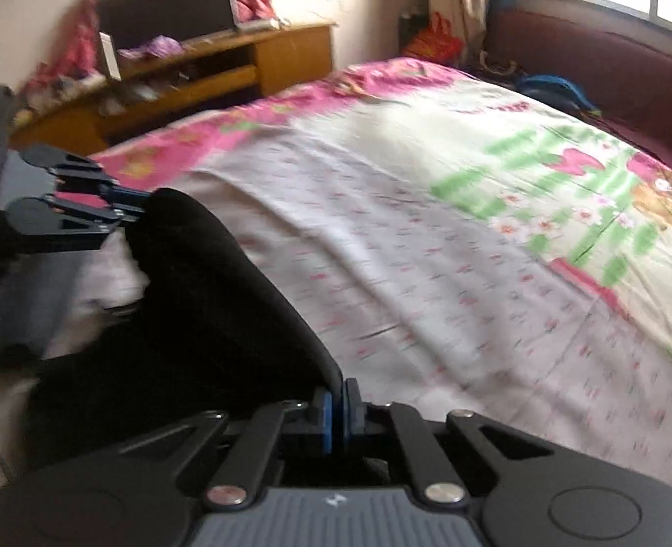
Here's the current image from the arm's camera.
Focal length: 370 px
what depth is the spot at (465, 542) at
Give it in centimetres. 4.2 cm.
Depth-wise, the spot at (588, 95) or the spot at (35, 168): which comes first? The spot at (35, 168).
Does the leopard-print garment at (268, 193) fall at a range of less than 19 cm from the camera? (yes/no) No leopard-print garment in view.
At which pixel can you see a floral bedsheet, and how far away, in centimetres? (440, 243), 41.8 cm
